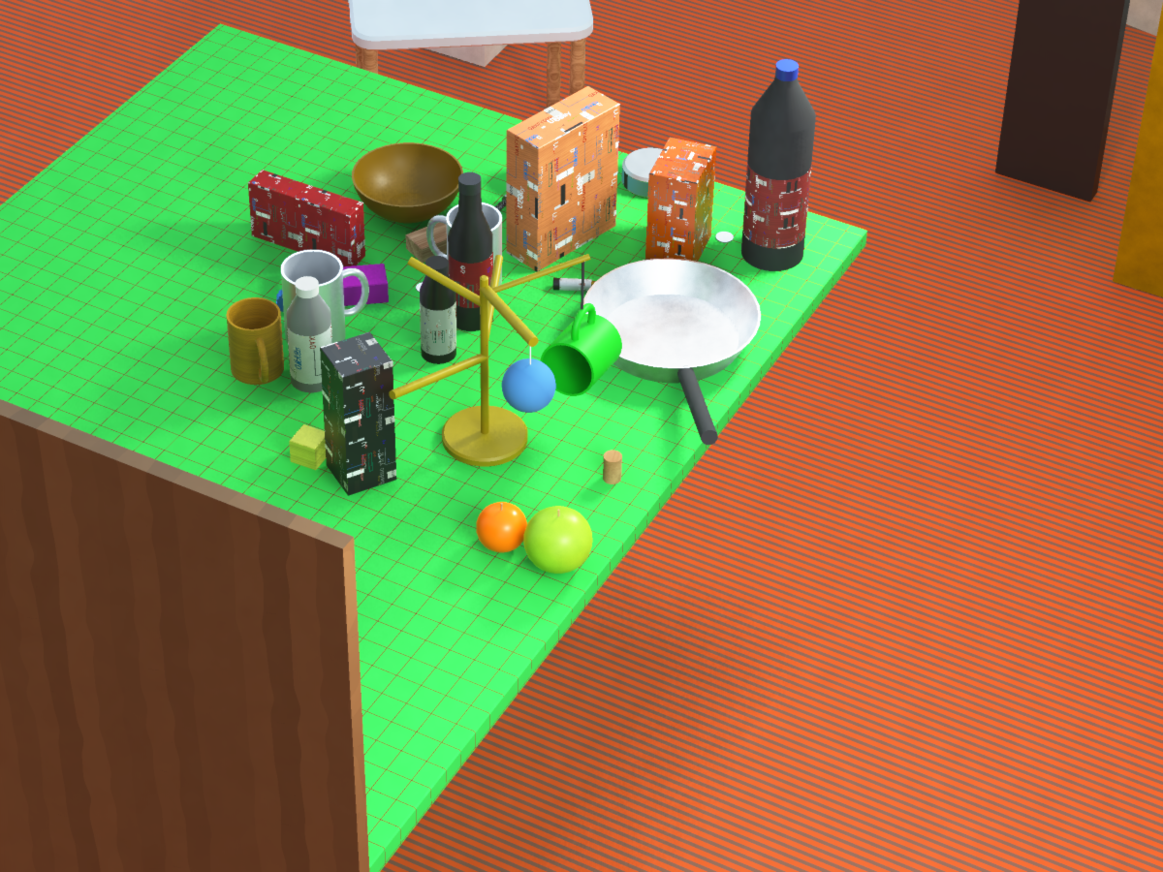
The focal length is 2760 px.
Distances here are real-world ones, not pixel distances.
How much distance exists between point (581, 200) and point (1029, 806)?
118.1cm

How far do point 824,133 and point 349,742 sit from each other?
297.5 centimetres

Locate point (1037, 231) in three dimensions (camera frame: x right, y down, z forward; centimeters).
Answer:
(88.1, -39.6, 532.2)

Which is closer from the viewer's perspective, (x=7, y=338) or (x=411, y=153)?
(x=7, y=338)

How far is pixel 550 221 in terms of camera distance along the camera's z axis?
12.458 feet

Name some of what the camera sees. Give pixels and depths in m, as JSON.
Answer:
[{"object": "cube", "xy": [308, 447], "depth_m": 3.486}, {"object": "marker", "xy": [571, 284], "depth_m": 3.791}]

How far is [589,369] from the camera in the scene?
3536 millimetres

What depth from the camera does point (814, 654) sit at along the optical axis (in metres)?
4.432

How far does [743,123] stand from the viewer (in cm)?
558.4

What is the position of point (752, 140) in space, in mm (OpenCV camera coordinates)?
(232, -400, 3735)

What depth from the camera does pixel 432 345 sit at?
11.993ft

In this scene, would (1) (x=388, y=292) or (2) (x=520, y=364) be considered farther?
(1) (x=388, y=292)

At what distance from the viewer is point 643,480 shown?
137.99 inches

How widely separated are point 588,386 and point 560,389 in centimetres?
3.7

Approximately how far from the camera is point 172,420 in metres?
3.576

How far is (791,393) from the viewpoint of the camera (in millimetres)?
4932

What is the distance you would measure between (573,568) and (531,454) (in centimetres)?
24.4

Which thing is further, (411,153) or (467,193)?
(411,153)
